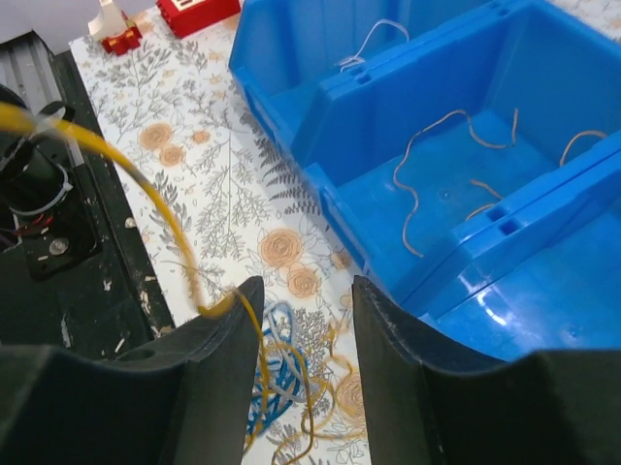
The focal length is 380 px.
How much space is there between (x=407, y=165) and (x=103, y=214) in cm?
32.1

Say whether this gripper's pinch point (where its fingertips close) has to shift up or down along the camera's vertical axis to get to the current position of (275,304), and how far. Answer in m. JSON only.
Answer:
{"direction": "down", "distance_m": 0.039}

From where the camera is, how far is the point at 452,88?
345 millimetres

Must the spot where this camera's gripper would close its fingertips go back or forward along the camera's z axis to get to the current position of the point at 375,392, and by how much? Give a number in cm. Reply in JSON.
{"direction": "back", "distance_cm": 6.0}

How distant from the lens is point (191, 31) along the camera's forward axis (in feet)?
1.72

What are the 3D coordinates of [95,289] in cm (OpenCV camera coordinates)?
(-20.5, 5.0, 36.1)

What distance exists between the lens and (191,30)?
0.52 m

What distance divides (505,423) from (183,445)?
0.05m

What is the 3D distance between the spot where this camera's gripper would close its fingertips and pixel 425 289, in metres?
0.12

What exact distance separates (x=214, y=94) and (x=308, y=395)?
36.0 centimetres

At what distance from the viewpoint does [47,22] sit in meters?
0.55

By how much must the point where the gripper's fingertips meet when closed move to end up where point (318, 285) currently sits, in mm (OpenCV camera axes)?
(8, 23, 184)

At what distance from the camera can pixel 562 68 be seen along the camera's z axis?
1.021ft

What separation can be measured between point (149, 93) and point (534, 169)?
447mm

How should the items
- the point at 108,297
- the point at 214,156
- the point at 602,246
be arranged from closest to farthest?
the point at 602,246 < the point at 108,297 < the point at 214,156

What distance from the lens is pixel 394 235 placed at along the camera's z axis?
1.133 feet

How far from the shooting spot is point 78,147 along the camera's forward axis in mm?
454

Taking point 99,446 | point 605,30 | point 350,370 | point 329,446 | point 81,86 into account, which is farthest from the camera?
point 81,86

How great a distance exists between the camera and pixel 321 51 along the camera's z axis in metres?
0.43

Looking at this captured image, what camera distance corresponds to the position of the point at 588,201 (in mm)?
258

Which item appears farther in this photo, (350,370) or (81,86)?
(81,86)

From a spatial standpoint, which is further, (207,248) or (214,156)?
(214,156)

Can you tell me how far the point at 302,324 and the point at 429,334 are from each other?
23.9cm

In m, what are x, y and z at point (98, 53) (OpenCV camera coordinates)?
(-0.299, -0.258, 0.530)

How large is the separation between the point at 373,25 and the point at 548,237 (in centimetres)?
30.6

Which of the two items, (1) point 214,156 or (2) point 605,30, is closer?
(1) point 214,156

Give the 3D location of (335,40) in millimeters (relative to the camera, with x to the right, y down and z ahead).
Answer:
(27, -222, 427)
